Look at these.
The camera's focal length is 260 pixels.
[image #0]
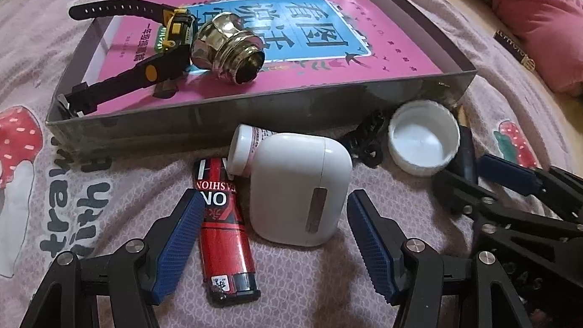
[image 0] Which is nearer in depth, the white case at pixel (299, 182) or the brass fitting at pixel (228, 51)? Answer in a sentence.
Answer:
The white case is in front.
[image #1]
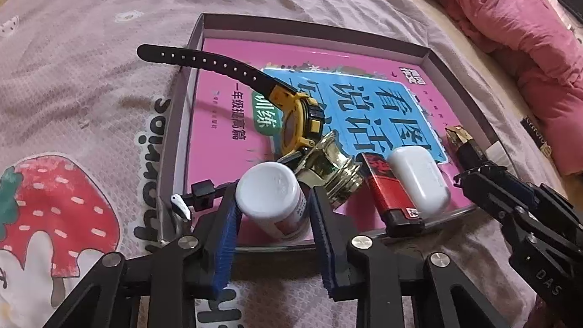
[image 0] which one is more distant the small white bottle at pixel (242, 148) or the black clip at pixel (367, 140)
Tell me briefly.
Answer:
the black clip
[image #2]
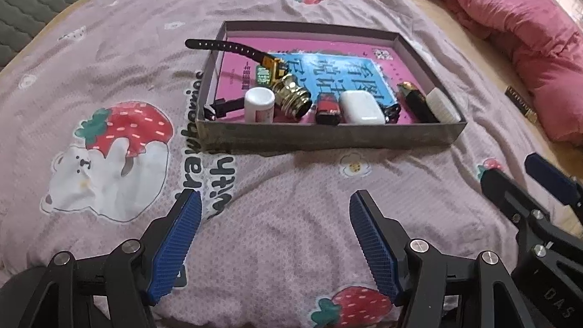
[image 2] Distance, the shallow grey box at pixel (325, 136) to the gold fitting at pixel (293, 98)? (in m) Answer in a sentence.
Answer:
The distance is about 0.048 m.
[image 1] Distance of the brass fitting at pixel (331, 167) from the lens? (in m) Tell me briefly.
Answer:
Approximately 0.136 m.
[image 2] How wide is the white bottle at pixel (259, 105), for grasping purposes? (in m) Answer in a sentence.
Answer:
I'd say 0.026 m.
